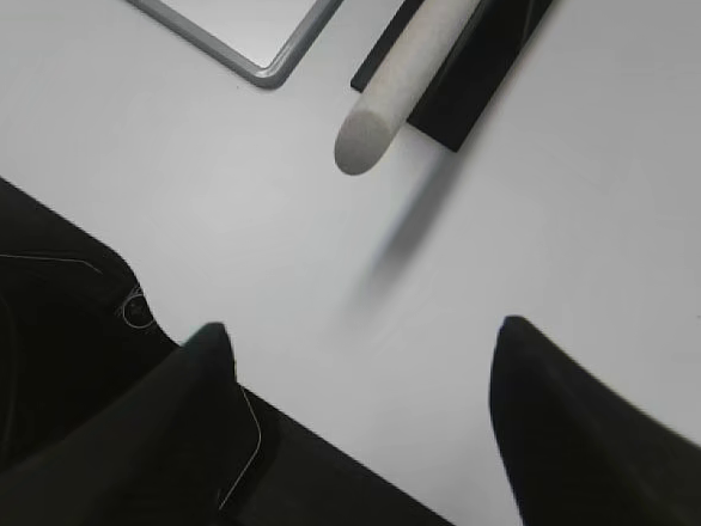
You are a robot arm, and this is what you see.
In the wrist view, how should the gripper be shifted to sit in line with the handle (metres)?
0.02 right and 0.05 up
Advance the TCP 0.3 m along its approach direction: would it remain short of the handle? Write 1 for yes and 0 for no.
0
